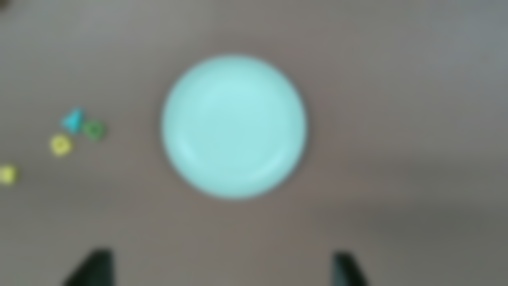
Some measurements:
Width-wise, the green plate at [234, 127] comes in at 20.0 centimetres.
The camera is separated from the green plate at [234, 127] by 53.8 centimetres.
